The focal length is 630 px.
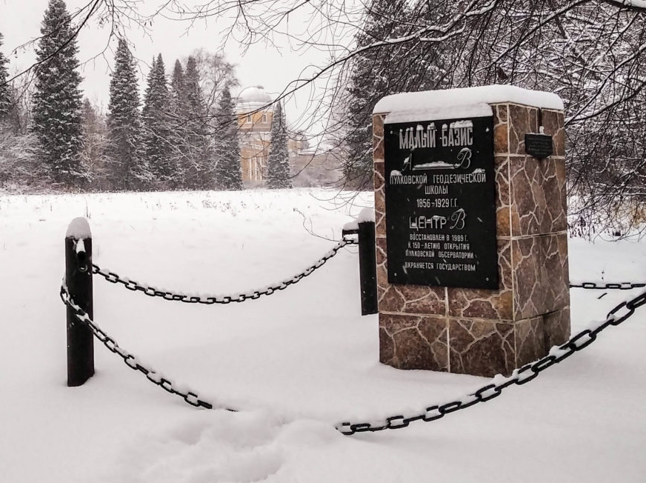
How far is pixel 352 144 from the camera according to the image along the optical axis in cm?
708

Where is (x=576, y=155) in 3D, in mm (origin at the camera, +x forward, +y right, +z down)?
(7988, 3046, -1073)

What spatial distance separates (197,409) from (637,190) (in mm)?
7136

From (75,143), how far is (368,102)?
104ft

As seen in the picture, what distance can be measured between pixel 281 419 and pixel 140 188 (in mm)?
37067

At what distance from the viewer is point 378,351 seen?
4.97 meters

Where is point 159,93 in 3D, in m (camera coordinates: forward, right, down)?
(34.76, -9.45, -8.53)

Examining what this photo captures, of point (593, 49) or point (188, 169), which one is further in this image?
point (188, 169)

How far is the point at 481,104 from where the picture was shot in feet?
13.4

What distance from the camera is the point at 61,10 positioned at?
657 centimetres

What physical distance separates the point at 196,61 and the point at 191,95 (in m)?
4.24

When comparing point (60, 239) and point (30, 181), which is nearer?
point (60, 239)

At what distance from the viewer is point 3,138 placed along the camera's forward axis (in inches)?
1101

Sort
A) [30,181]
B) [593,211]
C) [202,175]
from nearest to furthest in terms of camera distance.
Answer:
1. [593,211]
2. [30,181]
3. [202,175]

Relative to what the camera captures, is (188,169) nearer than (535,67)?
No

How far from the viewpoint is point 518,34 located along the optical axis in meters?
6.27

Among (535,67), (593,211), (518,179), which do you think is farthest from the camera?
(593,211)

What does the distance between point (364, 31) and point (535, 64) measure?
86.2 inches

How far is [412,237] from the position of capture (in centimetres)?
441

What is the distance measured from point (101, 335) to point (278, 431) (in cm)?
115

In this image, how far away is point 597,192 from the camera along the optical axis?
339 inches

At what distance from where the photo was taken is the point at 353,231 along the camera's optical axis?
6.62 m

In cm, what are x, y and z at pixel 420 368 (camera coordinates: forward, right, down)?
(452, 64, 85)
